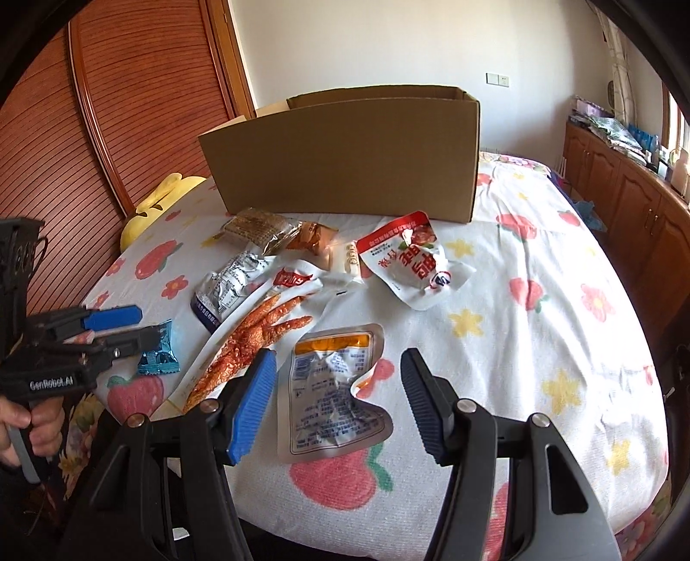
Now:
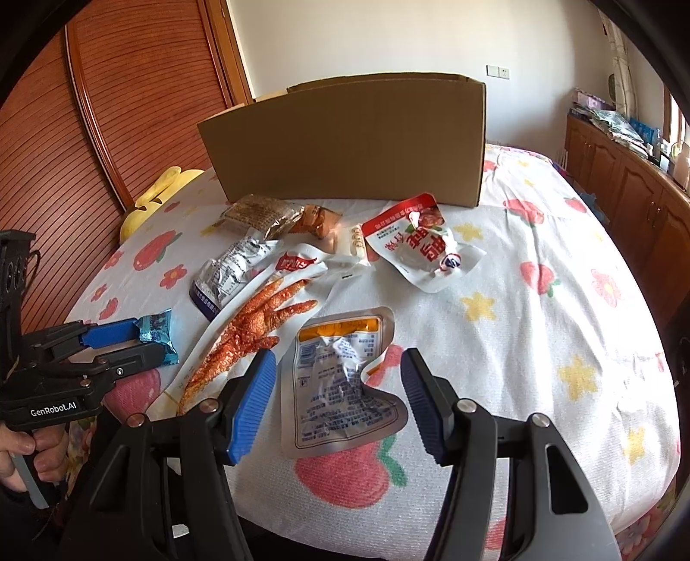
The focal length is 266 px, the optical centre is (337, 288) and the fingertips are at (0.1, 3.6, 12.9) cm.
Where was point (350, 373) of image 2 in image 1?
[341, 386]
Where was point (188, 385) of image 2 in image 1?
[191, 394]
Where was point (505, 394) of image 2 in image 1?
[488, 406]
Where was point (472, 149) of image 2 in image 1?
[465, 167]
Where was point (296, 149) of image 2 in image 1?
[295, 164]
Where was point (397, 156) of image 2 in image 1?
[392, 174]
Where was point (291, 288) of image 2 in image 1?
[287, 304]
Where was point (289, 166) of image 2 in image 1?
[287, 181]
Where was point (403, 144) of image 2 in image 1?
[398, 163]
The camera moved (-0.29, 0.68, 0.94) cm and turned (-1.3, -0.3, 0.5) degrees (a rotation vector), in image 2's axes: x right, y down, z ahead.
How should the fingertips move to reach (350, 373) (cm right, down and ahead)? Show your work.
Same point in image 1: (341, 386)
Lens distortion: small
Without the rotation = (341, 386) rotated by (1.3, 0.3, -0.5) degrees = (343, 379)
Parallax in x = 343 − 350 = -7 px, too small to triangulate
Depth by eye ≈ 12.0 cm
Right of the camera = (x − centre x) × depth ÷ focal length = (350 − 337) × 12.0 ÷ 266 = 0.6 cm
Down from the camera = (y − centre y) × depth ÷ focal length = (373 − 288) × 12.0 ÷ 266 = 3.8 cm
From the fingertips = (right, down, depth) − fingertips = (0.6, 3.8, 12.0) − (0.1, 3.6, 12.9) = (0.5, 0.2, -0.9) cm
Between the fingers? yes
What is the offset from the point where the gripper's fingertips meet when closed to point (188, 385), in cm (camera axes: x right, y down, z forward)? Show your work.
Same point in image 1: (191, 394)
Lens distortion: too large to triangulate
Depth by eye ≈ 12.5 cm
Right of the camera ≈ -8.4 cm
Down from the camera ≈ 5.4 cm
From the fingertips = (right, down, depth) − fingertips = (-8.4, 5.4, 12.5) − (0.1, 3.6, 12.9) = (-8.5, 1.8, -0.4) cm
Between the fingers? no
